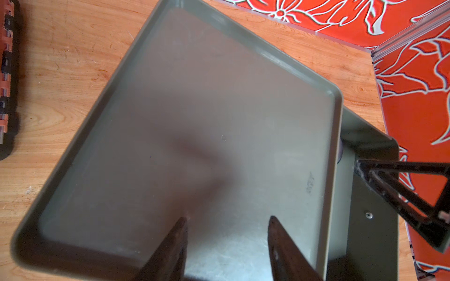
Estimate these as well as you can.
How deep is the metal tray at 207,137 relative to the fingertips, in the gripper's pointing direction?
5.0 cm
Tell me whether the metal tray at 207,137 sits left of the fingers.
yes
